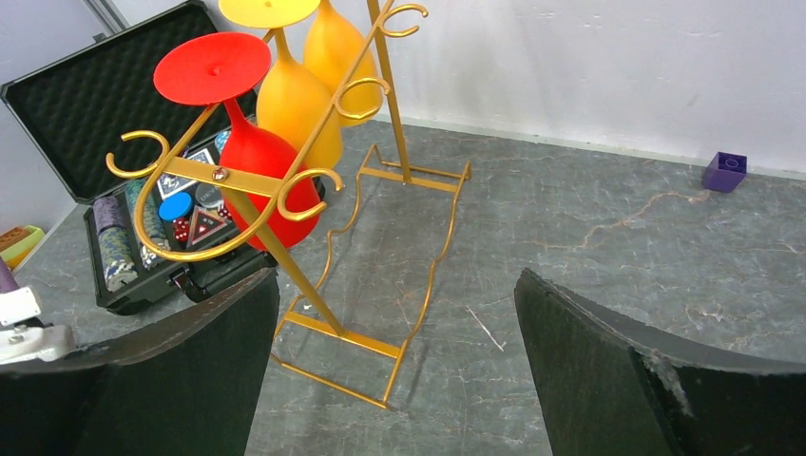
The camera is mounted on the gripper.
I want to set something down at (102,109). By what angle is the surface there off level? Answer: 49 deg
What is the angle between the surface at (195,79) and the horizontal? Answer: 13 deg
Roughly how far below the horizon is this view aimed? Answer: 56 deg
